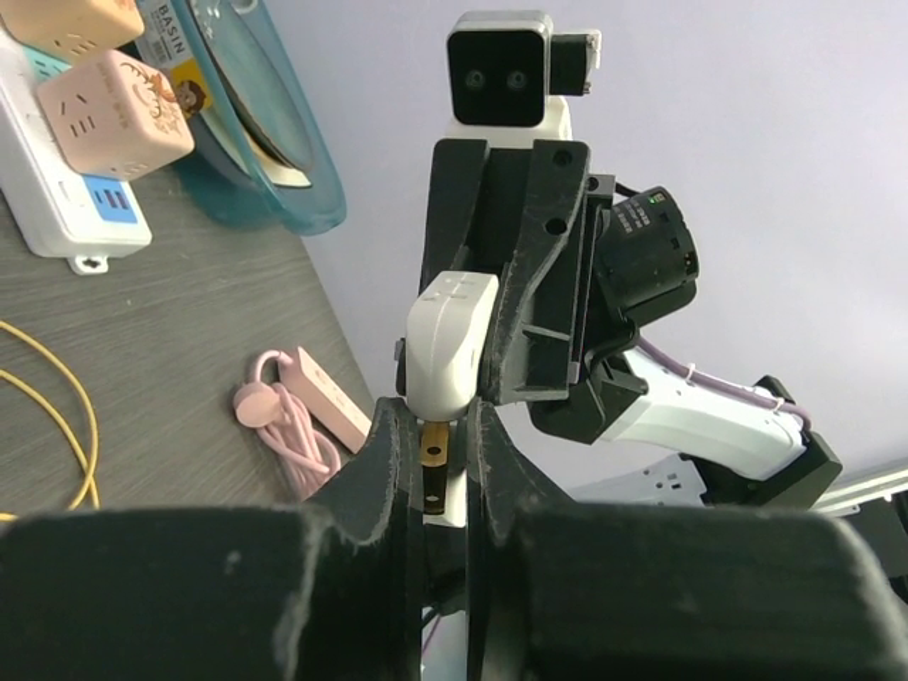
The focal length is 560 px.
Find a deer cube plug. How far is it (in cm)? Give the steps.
Pixel: (111, 107)
Edge pixels: (59, 144), (172, 90)
Apparent span = sqrt((172 - 59)^2 + (144 - 90)^2) = 125 px
Real span: about 7.7 cm
Depth = focal length * real span / apparent span = 560 * 7.7 / 125 = 34.5 cm
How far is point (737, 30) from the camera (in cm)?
68.0
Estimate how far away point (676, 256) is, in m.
0.288
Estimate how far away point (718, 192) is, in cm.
71.8
